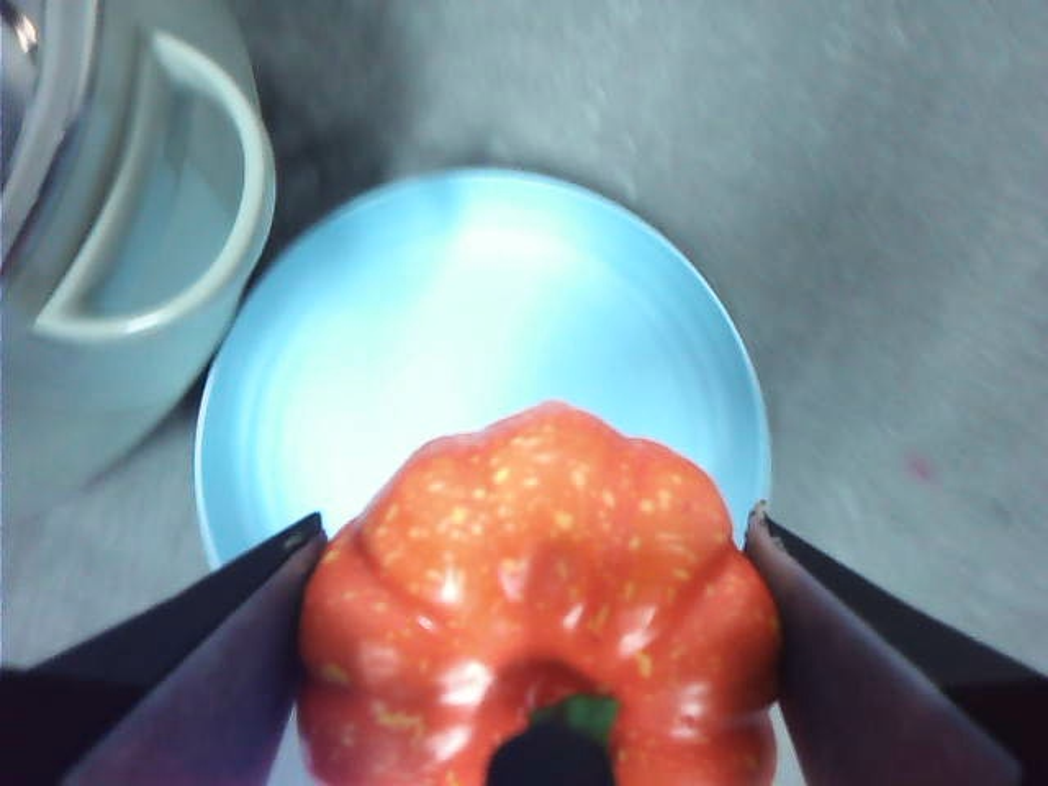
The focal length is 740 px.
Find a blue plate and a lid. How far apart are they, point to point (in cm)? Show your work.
Blue plate: at (460, 298), depth ≈ 28.7 cm
Lid: at (49, 33), depth ≈ 14.8 cm
Gap in the image plane ≈ 7.8 cm
Depth gap = 28.7 − 14.8 = 13.9 cm
Total distance = √(gap in the image plane² + depth gap²) = √(7.8² + 13.9²) = 15.9 cm
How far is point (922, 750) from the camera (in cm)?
8.1
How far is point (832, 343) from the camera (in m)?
0.30
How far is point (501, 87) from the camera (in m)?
0.30
